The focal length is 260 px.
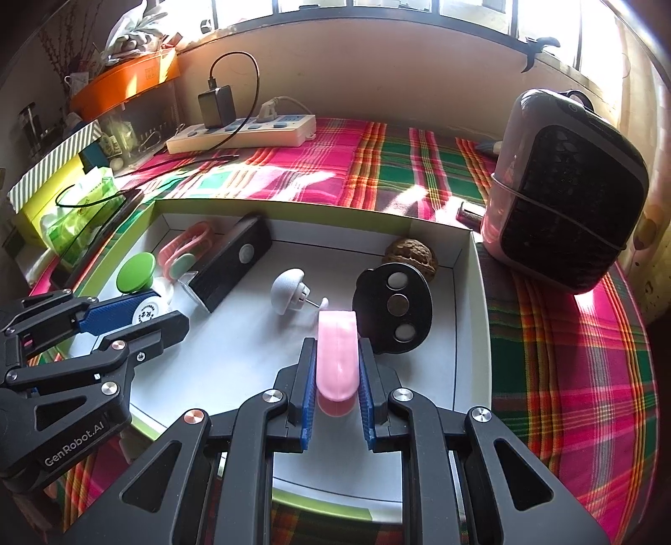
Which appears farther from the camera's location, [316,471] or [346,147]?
[346,147]

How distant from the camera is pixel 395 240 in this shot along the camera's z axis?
0.509 ft

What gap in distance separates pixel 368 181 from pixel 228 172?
0.519 feet

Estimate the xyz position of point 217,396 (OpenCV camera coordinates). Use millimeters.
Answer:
(-61, 61, 116)

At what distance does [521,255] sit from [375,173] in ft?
0.547

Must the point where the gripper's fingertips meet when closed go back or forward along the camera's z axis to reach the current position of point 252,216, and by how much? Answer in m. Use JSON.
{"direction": "forward", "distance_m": 0.029}

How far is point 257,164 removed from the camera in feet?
0.875

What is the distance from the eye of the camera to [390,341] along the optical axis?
12.2cm

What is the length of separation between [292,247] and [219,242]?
0.051m

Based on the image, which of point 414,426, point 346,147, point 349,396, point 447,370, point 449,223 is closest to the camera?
point 414,426

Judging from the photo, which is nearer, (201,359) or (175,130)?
(201,359)

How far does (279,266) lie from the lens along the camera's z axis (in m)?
0.168

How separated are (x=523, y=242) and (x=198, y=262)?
20.6cm

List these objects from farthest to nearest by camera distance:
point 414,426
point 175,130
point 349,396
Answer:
point 175,130 > point 349,396 > point 414,426

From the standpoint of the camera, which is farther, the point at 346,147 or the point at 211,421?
the point at 346,147

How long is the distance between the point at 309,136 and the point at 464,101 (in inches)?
10.81

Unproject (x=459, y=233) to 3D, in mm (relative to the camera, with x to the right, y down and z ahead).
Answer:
(75, -28, 139)

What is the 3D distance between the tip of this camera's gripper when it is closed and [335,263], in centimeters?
6.2

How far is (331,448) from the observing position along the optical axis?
0.332ft

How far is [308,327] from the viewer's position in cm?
14.1

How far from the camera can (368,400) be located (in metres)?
0.078

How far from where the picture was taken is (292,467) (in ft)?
0.312

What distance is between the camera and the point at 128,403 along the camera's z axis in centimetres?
6.9

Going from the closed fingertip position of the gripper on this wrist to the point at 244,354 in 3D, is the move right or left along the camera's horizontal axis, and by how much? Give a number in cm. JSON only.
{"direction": "left", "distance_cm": 5.0}

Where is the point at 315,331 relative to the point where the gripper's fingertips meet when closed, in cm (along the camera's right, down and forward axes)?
(-1.1, -0.9, 1.0)

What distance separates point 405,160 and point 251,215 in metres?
0.205

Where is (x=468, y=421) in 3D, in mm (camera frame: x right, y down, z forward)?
(43, 45, 65)
